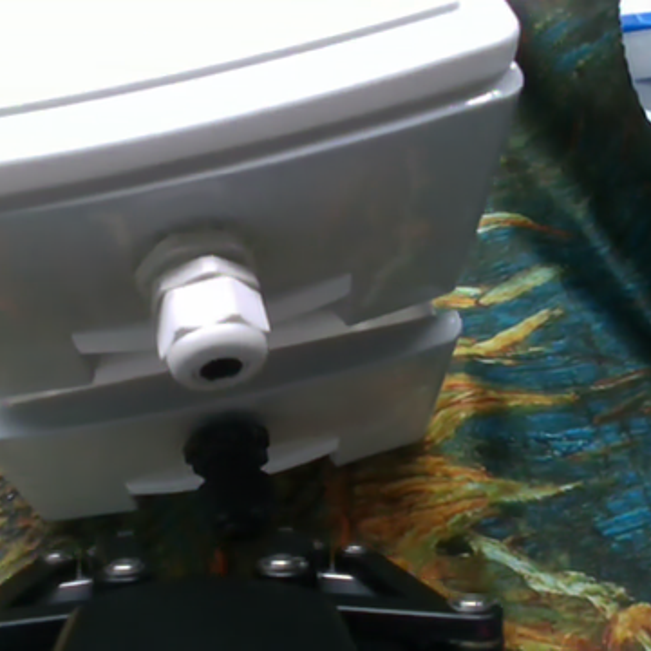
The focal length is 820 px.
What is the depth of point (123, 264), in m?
0.215
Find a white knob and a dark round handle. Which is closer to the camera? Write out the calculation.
White knob: at (212, 339), depth ~ 19.4 cm
Dark round handle: at (226, 449), depth ~ 27.5 cm
Compare the depths: 19.4 < 27.5
Closer: white knob
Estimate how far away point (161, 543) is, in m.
0.341
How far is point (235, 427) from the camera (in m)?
0.280
